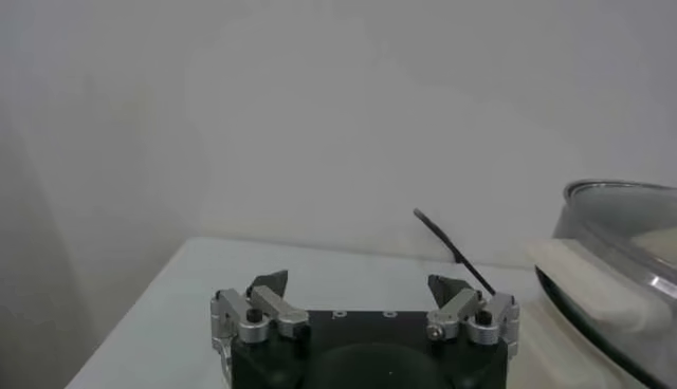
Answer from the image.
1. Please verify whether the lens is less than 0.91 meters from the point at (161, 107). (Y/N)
Y
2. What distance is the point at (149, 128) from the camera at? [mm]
Around 498 millimeters
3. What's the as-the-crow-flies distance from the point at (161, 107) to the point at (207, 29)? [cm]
Around 12.8 centimeters
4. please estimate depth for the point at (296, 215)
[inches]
Around 21.8 inches
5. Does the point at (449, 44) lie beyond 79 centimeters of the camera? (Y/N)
N
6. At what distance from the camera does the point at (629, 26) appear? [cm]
Around 44.5 centimeters
